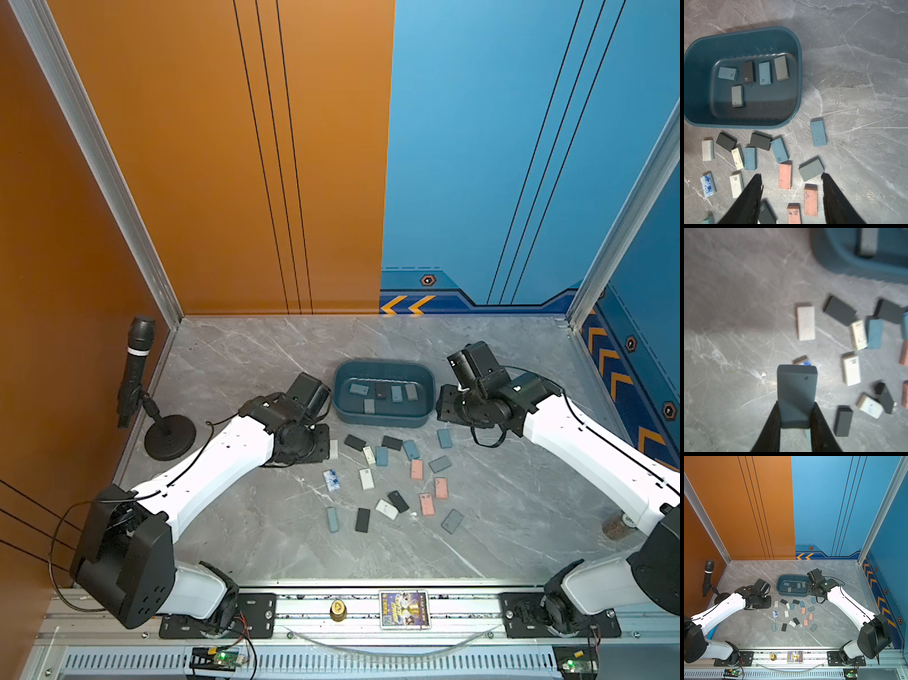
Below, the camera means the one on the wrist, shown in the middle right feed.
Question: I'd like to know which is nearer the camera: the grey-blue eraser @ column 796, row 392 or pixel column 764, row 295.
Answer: the grey-blue eraser @ column 796, row 392

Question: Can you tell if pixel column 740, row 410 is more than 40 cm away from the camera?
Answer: no

